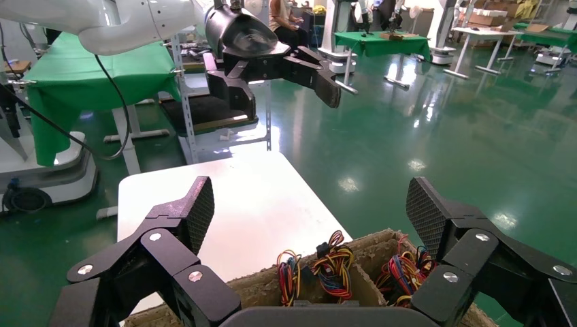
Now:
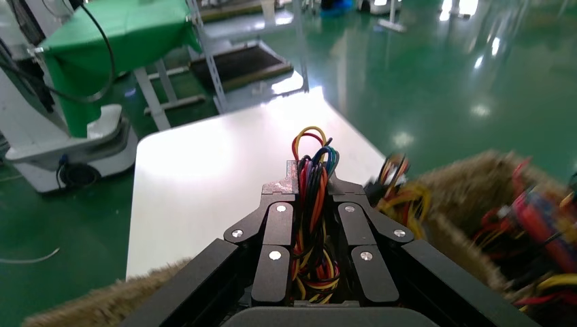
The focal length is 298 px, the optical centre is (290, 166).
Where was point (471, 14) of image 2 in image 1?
[411, 85]
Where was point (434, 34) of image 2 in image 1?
[380, 97]
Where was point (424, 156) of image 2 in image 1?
[365, 206]
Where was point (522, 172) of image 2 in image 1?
[403, 241]
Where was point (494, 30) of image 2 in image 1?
[428, 100]
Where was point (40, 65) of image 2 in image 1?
[16, 93]
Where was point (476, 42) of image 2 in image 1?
[414, 108]
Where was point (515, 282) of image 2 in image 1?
[390, 301]
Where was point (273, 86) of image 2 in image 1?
[239, 134]
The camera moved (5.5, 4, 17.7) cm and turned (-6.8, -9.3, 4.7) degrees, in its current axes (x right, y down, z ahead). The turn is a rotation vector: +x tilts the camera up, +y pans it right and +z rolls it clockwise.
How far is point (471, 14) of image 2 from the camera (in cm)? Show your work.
Same point in image 1: (411, 85)
Lens distortion: small
With the camera's turn undone = (411, 85) rotated by (6.8, 9.3, -4.7) degrees = (469, 23)
Parallax in y = 23 - 14 = 9 px, too small to triangulate
Depth by eye ≈ 358.2 cm
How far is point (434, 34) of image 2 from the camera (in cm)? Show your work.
Same point in image 1: (380, 97)
Lens distortion: small
With the camera's turn undone = (380, 97) rotated by (6.8, 9.3, -4.7) degrees = (432, 42)
Parallax in y = 42 - 34 = 8 px, too small to triangulate
Depth by eye ≈ 323.9 cm
